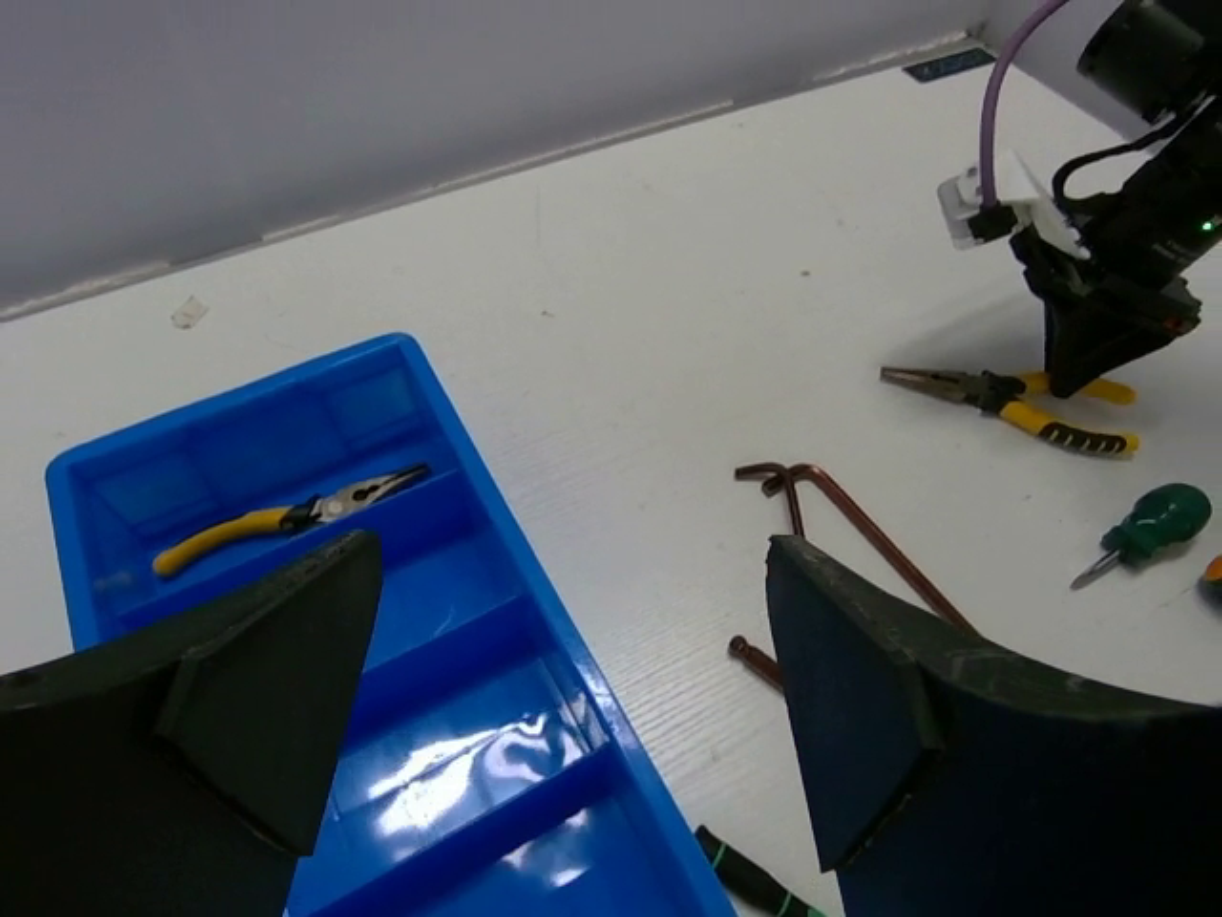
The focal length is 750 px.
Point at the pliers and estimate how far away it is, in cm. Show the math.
Location: (260, 520)
Edge pixels: (154, 564), (428, 468)
Span in the image = √((428 − 154)² + (564 − 468)²) = 290 px
Physical span ≈ 16.2 cm
Depth = focal length × physical span ÷ span in the image = 750 × 16.2 ÷ 290 = 41.9 cm
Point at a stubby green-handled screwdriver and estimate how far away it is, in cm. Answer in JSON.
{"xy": [1169, 516], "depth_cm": 43.5}
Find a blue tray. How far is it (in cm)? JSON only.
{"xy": [426, 816], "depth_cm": 36.3}
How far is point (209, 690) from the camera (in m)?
0.086
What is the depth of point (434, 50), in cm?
57.8
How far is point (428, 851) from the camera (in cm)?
31.1
